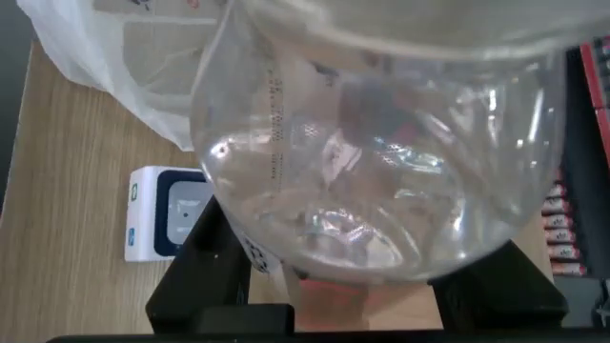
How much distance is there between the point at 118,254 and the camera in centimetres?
32.1

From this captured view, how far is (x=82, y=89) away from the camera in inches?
12.51

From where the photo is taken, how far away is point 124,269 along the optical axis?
32.1 cm

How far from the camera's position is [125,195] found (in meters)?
0.327

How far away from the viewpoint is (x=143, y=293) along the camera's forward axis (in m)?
0.327

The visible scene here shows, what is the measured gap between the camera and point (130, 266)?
0.323 meters

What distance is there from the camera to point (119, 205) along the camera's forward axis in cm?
32.4
